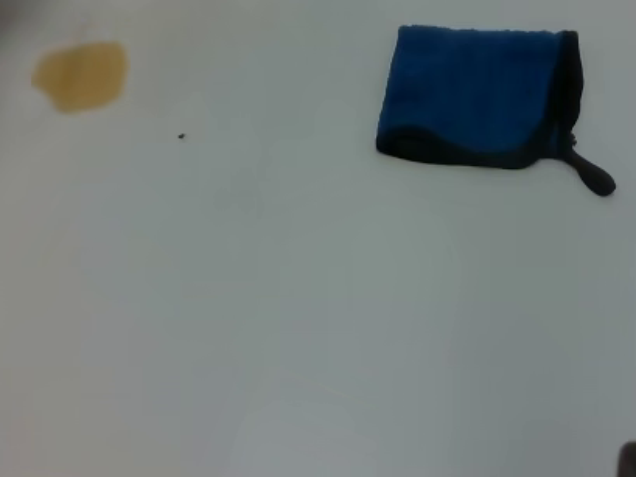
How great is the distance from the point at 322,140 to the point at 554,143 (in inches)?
5.72

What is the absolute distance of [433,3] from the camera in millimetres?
658

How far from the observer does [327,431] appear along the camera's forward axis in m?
0.494

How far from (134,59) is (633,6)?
342 mm

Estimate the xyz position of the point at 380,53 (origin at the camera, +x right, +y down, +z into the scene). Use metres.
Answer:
(0.042, -0.124, 0.636)

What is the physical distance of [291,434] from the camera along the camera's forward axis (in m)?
0.494

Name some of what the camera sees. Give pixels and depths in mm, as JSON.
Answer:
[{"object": "rag", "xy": [482, 97], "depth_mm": 603}, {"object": "stain", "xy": [80, 73], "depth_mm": 635}]

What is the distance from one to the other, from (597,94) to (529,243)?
0.417ft

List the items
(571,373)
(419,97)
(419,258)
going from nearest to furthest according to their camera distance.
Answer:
(571,373) → (419,258) → (419,97)

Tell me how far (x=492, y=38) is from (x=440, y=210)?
140mm

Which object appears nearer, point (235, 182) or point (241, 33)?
point (235, 182)

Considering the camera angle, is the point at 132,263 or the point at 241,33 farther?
the point at 241,33

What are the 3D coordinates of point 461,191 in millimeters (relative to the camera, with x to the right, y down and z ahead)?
(87, -29, 572)

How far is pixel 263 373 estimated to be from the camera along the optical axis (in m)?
0.514

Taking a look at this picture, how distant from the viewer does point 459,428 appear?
49.1 cm

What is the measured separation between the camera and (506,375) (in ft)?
1.660

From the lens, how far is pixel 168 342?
52.7 centimetres

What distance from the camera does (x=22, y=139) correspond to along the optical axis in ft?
1.995
